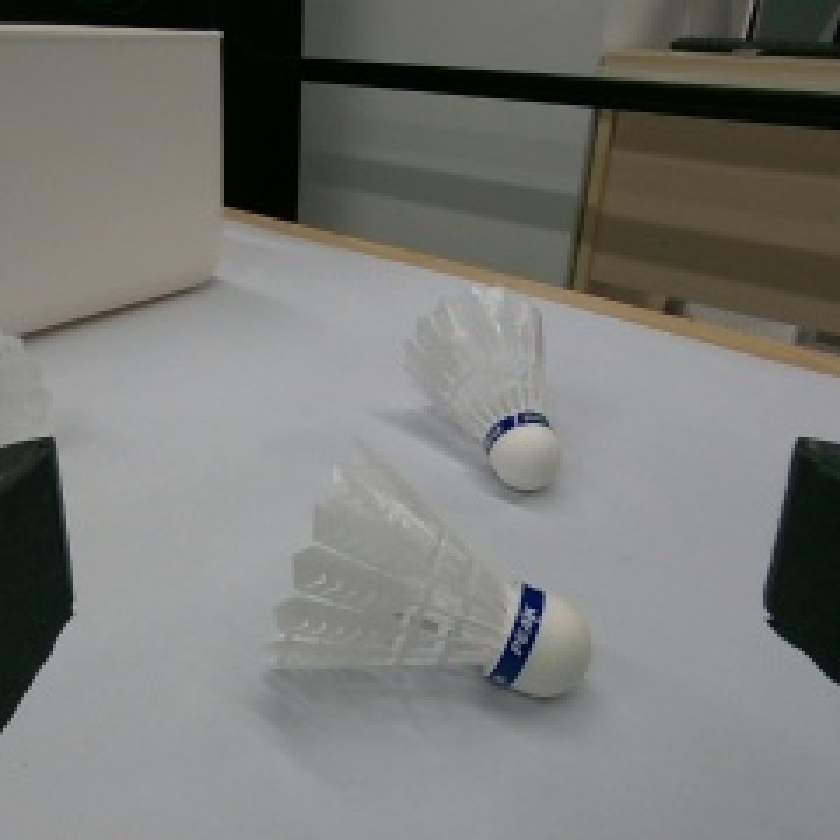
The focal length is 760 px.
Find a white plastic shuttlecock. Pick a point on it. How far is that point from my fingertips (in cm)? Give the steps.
Where the fingertips would meet: pixel (408, 463), depth ≈ 11.2 cm
White plastic shuttlecock: pixel (477, 348), depth ≈ 30.0 cm
Forward = object depth - fingertip depth = 30.0 - 11.2 = 18.8 cm
Right of the fingertips ≈ 4.2 cm
Down from the fingertips ≈ -3.4 cm
Total distance = √(forward² + right² + down²) = √(18.8² + 4.2² + (-3.4)²) = 19.6 cm
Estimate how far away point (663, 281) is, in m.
1.457
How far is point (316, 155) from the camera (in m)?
1.800
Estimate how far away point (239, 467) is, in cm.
29.5
